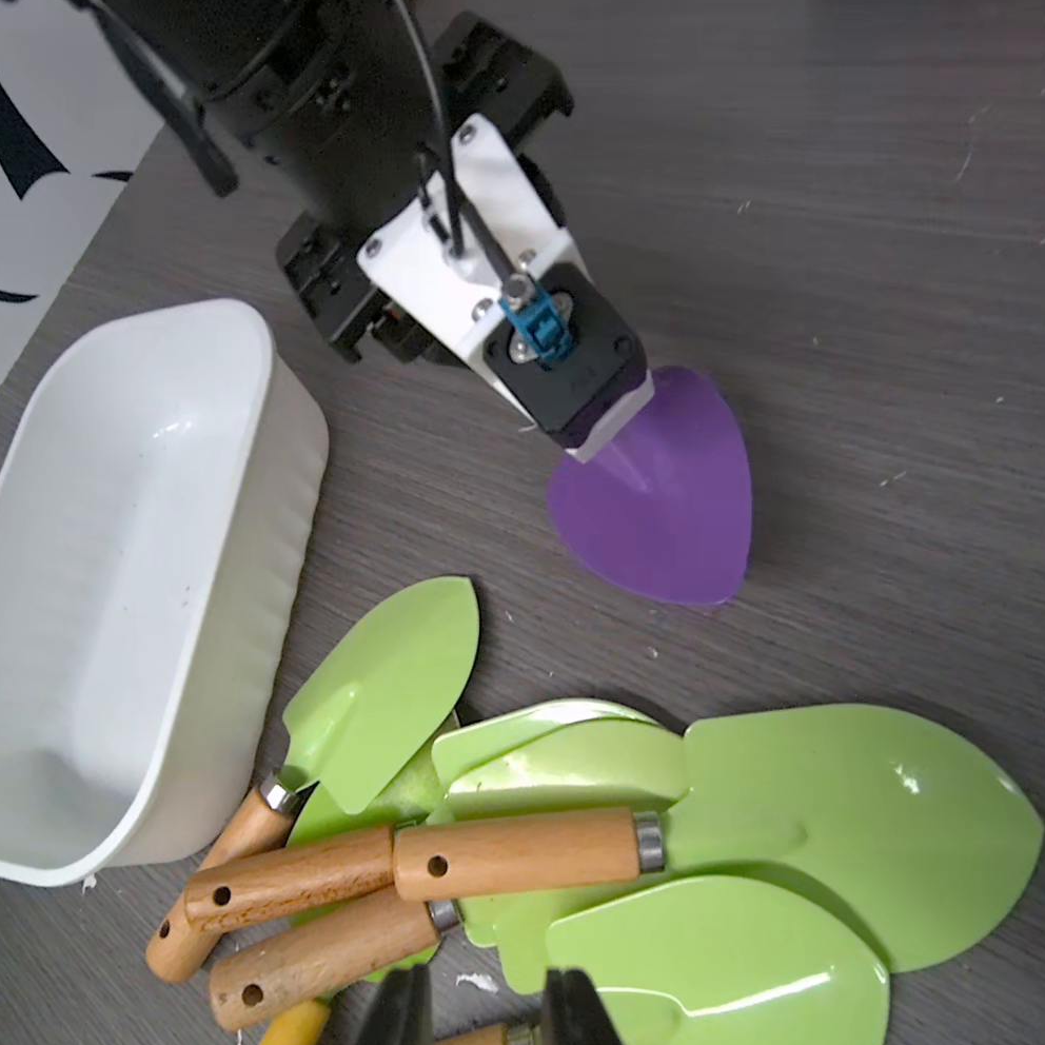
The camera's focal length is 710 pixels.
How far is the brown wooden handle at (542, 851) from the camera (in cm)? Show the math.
Physical span ≈ 7.8 cm
Endpoints: (394, 866), (637, 843)
Span in the image = √((637 - 394)² + (866 - 843)²) = 244 px
Distance = focal length · physical span / span in the image = 710 · 7.8 / 244 = 22.7 cm
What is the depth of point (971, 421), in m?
0.242
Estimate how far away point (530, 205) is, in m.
0.203
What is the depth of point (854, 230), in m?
0.284
